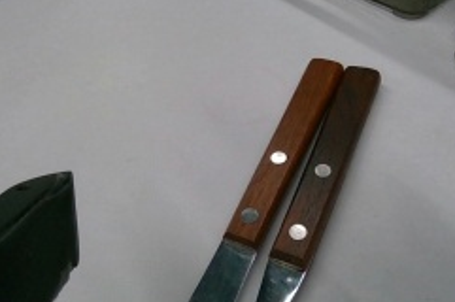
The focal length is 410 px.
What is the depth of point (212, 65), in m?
0.21
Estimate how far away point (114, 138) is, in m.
0.19
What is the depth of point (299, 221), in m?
0.14
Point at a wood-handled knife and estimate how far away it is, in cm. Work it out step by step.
Location: (306, 218)
Opposite edges: (285, 219), (322, 234)
Size in the image = sqrt((322 - 285)^2 + (234 - 219)^2) = 40 px
Real size: about 1.3 cm
Depth = focal length * real size / size in the image = 410 * 1.3 / 40 = 13.3 cm
